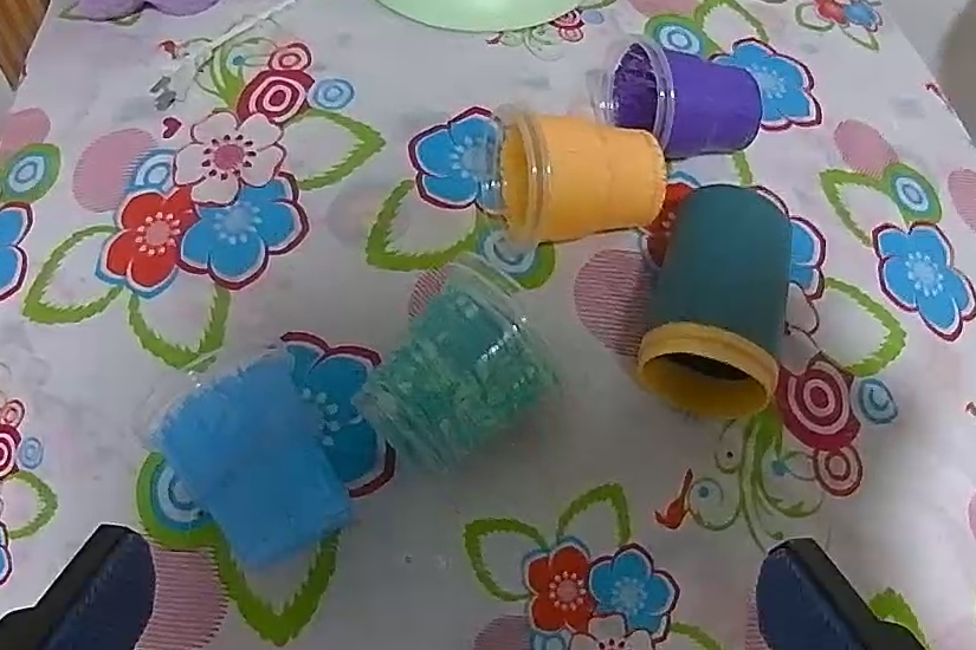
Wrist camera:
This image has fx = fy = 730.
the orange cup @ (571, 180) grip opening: 2.4 in.
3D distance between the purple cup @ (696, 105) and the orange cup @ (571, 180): 4.0 in.
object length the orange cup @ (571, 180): 3.5 in.
